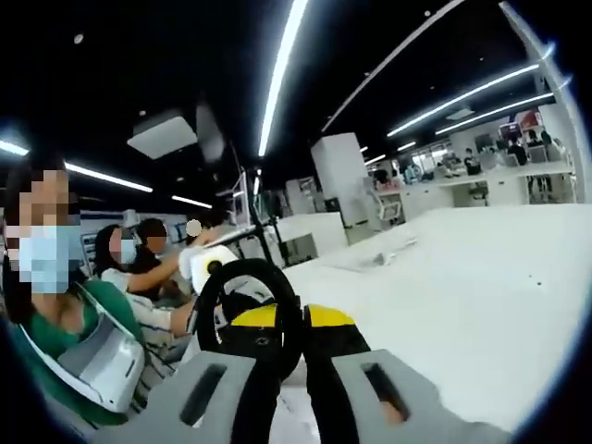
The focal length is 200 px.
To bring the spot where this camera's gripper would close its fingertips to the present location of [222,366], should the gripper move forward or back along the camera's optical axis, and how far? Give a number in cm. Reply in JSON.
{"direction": "back", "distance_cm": 7.6}

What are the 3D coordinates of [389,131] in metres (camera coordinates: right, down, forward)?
(2.671, -2.509, 4.562)

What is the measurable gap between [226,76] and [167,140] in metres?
1.367

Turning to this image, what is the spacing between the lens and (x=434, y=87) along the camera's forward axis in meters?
2.506

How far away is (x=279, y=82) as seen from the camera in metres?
2.124

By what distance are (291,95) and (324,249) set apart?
2565 millimetres

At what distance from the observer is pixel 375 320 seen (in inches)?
10.83

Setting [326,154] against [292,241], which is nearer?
[292,241]

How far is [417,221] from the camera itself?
789 millimetres

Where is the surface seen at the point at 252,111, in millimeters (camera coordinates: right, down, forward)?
(-706, -1870, 2884)

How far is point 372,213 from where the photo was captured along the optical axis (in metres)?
3.554

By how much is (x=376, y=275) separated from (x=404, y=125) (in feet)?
17.213

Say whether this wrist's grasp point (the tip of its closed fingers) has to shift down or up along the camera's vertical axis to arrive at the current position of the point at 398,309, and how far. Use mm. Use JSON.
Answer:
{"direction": "down", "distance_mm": 95}

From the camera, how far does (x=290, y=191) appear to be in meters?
5.340

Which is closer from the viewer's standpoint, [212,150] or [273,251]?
[212,150]

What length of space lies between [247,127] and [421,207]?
10.851 feet

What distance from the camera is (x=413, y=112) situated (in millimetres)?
3652

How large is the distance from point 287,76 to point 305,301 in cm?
298.3

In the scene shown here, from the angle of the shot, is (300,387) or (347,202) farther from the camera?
(347,202)

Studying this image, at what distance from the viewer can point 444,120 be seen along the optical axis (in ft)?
10.994

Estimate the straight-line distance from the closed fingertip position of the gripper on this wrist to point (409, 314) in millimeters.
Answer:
233

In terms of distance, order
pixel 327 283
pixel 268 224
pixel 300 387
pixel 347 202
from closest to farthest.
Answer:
pixel 300 387, pixel 327 283, pixel 268 224, pixel 347 202

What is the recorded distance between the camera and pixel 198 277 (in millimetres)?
217

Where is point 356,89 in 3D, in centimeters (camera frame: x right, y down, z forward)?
(112.3, -237.7, 278.8)

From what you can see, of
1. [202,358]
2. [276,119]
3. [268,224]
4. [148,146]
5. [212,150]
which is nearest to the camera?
[202,358]

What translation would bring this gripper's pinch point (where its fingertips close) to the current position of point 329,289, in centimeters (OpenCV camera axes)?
(7.7, 11.0, 32.9)

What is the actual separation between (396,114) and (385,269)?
201.18 inches
